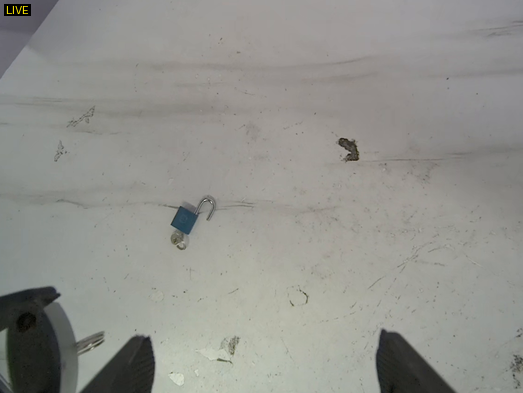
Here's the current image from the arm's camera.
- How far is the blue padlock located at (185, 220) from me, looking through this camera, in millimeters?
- Approximately 375 mm.
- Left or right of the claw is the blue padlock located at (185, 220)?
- Left.
